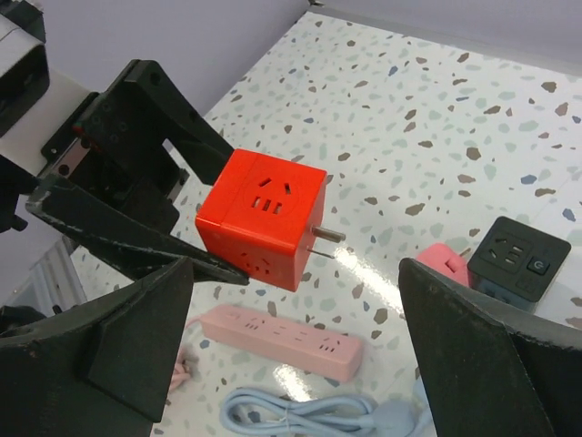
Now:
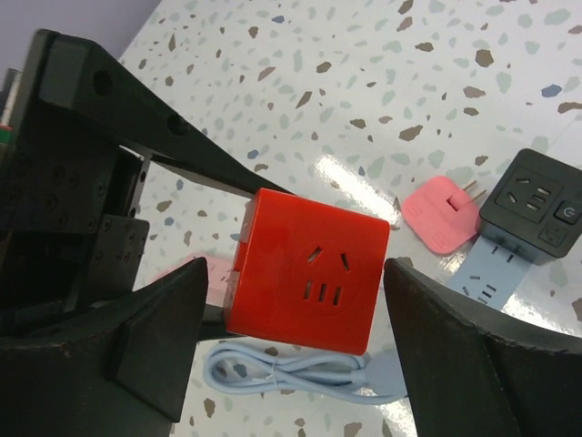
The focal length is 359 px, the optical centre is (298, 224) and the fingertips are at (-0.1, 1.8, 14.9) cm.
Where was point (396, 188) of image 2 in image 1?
[403, 253]
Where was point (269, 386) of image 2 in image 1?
[282, 429]
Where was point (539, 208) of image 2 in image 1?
[515, 262]
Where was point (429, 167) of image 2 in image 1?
[430, 237]
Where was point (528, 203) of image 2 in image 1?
[506, 258]
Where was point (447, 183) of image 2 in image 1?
[445, 249]
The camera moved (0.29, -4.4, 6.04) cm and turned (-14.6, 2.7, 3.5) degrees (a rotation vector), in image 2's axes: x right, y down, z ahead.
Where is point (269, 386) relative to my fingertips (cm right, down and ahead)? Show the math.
In image 1: (282, 429)
Lens distortion: small
Corrected for the turn = (282, 429) rotated by (14.6, -2.7, -3.5) degrees = (276, 322)
Disparity in y = 322 - 386 = -64 px
Pixels from centre = 322 - 224 = 98 px
Depth = (focal length × move down - pixels from centre × move ahead) / disparity = (359 × (-4.4) - 98 × 6.04) / (-64) = (-1579.6 - 591.92) / (-64) = -2171.52 / (-64) = 33.9 cm
Right of the camera = (x - centre x) × depth / focal length = (269 - 298) × 33.9 / 359 = -2.7 cm
Down from the camera = (y - centre y) × depth / focal length = (386 - 224) × 33.9 / 359 = 15.3 cm
Offset = (right, down, depth) - fingertips = (-2.7, 15.3, 33.9) - (-0.1, 1.8, 14.9) = (-2.6, 13.5, 19.0) cm
Between the fingers? no
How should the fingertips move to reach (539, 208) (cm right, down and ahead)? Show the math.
In image 1: (515, 262)
Lens distortion: small
Corrected for the turn = (515, 262) rotated by (14.6, -2.7, -3.5) degrees = (494, 158)
Disparity in y = 158 - 208 = -50 px
Pixels from centre = 158 - 224 = -66 px
Depth = (focal length × move down - pixels from centre × move ahead) / disparity = (359 × (-4.4) - (-66) × 6.04) / (-50) = (-1579.6 - (-398.64)) / (-50) = -1180.96 / (-50) = 23.6 cm
Right of the camera ≈ 16.1 cm
Down from the camera ≈ -1.0 cm
Offset = (right, down, depth) - fingertips = (16.1, -1.0, 23.6) - (-0.1, 1.8, 14.9) = (16.2, -2.8, 8.7) cm
Between the fingers? no
